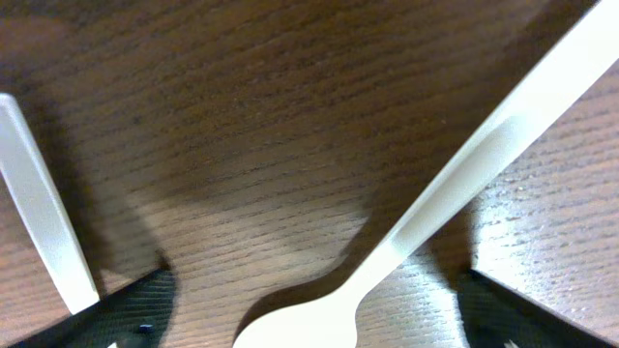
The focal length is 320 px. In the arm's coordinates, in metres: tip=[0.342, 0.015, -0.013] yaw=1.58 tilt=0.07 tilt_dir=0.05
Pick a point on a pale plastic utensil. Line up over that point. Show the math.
Pale plastic utensil: pixel (312, 324)
Spot straight below the gripper: (309, 283)
Error right in the picture ≈ 0.001 m
Error up in the picture ≈ -0.016 m
Picture right, in the arm's axes = (cos(yaw), sin(yaw)) = (cos(1.58), sin(1.58)) = (-0.009, 1.000)
Picture up, in the arm's axes = (-sin(yaw), cos(yaw)) = (-1.000, -0.009)
Move = error right × picture right + error up × picture up = 0.001 × (-0.009, 1.000) + (-0.016) × (-1.000, -0.009) = (0.016, 0.001) m
New position = tip + move = (0.342, 0.015) + (0.016, 0.001) = (0.358, 0.016) m
Length of the move = √(0.016² + 0.001²) = 0.016 m
Lined up before the move (within 0.02 m)? 0.016 < 0.02, so yes
